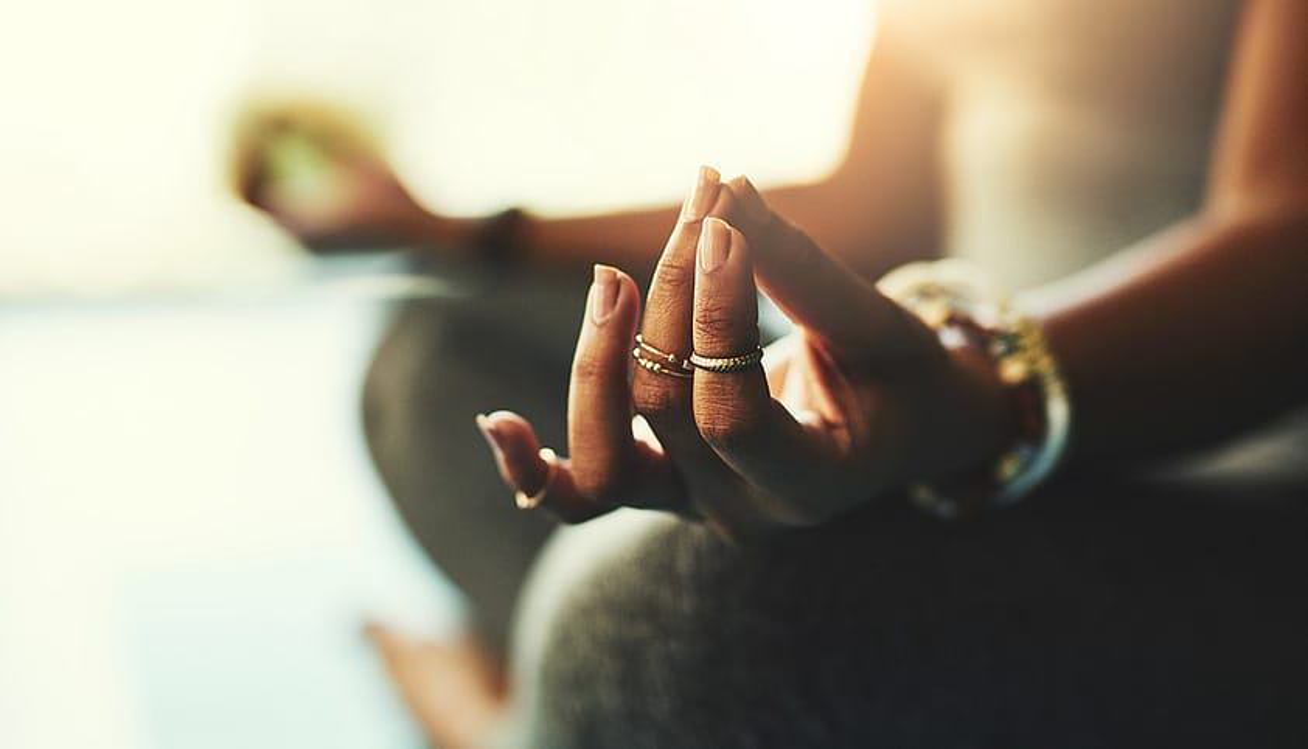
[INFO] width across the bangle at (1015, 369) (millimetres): 75
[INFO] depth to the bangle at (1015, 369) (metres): 0.408
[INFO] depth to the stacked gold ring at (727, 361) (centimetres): 28.9
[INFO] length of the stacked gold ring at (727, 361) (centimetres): 1.6
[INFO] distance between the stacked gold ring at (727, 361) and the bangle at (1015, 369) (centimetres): 15.2
